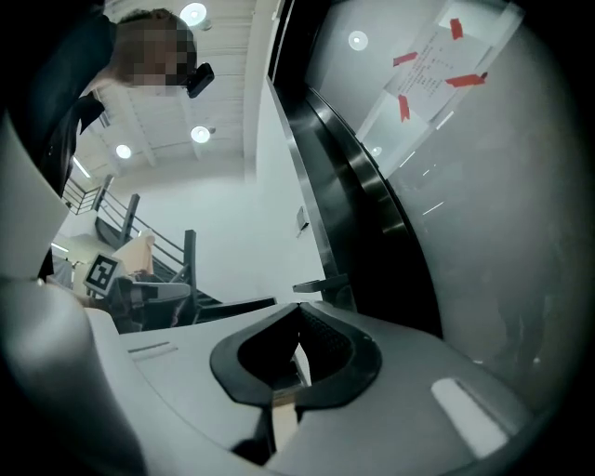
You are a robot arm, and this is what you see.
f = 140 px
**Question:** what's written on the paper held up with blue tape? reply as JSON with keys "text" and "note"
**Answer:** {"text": null, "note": "the tape is red, not blue, and the writing is too small to read"}

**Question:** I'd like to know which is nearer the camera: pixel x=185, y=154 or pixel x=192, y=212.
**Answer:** pixel x=192, y=212

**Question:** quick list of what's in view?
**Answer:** A person with a blurred face, a staircase with a dark railing, ceiling lights, a black-and-white square marker, a taped-up sheet of paper, a glossy pale panel and the gripper.

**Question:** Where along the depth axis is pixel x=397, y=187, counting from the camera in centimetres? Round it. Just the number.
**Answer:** 37

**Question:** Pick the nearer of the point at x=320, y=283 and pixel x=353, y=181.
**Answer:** point at x=320, y=283

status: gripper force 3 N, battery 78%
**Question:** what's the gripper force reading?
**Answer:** 3 N

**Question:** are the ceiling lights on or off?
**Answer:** on

